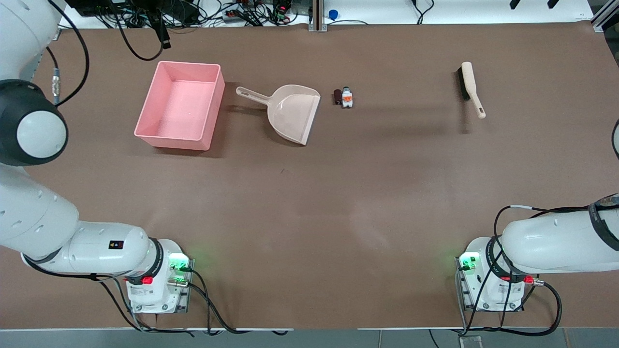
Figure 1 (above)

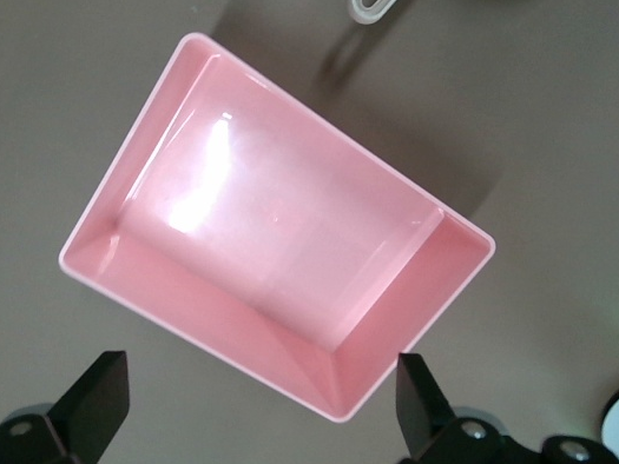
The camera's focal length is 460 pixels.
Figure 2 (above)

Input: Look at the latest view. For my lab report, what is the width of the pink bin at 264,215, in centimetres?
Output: roughly 32.2 centimeters
